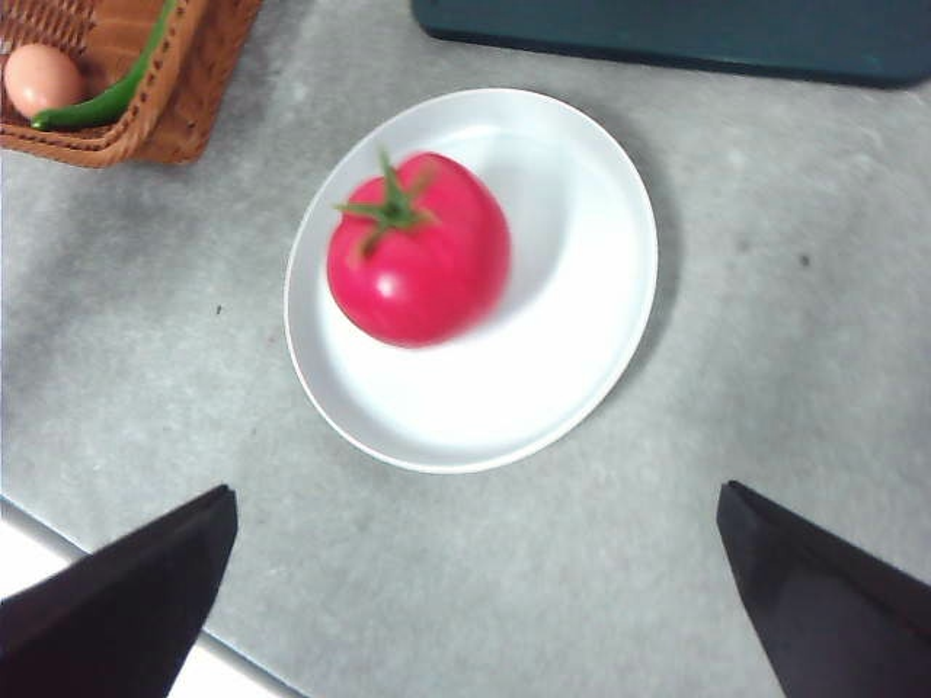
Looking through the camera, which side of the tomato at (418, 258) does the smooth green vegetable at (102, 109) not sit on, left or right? Right.
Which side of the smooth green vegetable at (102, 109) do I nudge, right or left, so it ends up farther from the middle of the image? Right.
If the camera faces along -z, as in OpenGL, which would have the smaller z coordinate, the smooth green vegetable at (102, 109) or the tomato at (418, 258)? The smooth green vegetable.
